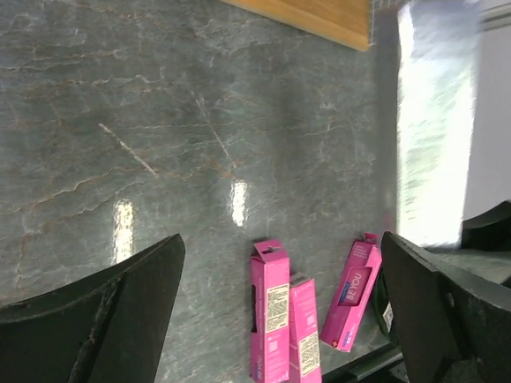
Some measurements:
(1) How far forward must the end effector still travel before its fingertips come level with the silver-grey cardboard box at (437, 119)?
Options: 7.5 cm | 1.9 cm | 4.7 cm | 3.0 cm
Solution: 7.5 cm
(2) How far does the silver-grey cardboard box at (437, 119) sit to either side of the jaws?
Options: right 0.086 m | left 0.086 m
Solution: right 0.086 m
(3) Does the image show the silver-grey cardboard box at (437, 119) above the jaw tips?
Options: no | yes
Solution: yes
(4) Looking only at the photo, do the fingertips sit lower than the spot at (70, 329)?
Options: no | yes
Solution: no
